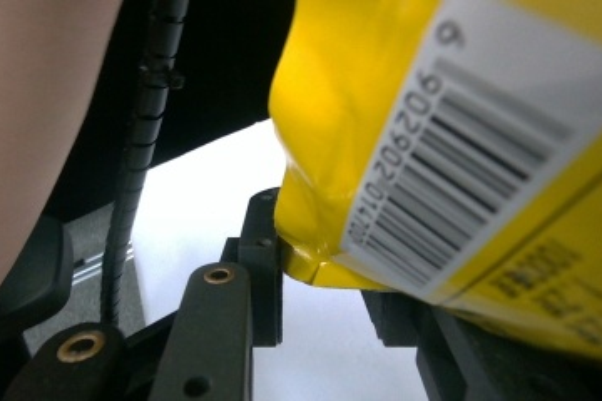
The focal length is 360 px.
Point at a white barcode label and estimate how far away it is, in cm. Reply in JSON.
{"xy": [467, 151], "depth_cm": 4.3}
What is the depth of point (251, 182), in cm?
31.1
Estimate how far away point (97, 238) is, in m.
1.212
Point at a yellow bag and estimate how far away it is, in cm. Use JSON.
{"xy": [457, 106], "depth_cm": 4.1}
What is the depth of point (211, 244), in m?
0.274
